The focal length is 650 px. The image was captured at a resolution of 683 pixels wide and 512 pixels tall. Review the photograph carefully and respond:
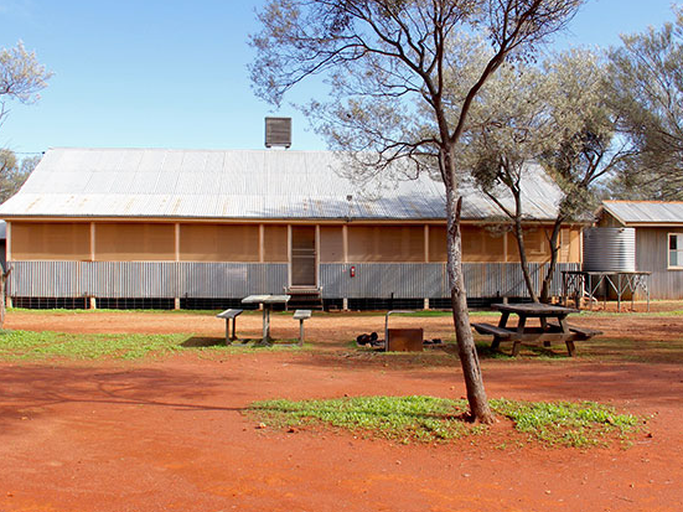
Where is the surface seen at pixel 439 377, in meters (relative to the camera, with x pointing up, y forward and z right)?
(-1.83, 9.76, 1.48)

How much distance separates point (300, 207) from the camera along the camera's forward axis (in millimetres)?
21795

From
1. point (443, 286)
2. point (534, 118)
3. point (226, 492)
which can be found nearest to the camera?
point (226, 492)

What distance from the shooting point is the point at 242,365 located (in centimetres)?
1092

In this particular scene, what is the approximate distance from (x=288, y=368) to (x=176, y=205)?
40.6ft

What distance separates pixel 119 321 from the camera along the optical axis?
17496 mm

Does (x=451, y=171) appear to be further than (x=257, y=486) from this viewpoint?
Yes

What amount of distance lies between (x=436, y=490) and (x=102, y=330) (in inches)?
483

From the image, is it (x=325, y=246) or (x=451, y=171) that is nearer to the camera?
(x=451, y=171)

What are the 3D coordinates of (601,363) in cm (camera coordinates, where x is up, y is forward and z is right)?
(-182, 1083, 439)

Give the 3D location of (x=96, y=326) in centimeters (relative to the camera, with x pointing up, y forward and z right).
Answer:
(-174, 1625, -605)

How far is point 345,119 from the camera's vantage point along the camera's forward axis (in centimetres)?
1212

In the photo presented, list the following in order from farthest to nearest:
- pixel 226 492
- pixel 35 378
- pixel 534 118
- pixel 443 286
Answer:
pixel 443 286
pixel 534 118
pixel 35 378
pixel 226 492

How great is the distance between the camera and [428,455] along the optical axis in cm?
583

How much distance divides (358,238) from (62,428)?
1544 centimetres

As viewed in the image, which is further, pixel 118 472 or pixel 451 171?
pixel 451 171

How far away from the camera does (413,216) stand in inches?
835

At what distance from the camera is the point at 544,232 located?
21996mm

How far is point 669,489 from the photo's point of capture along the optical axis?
494cm

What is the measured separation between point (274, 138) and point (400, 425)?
851 inches

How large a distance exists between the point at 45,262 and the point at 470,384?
1792 cm

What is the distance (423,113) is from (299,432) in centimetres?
1384

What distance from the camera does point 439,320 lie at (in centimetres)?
1804
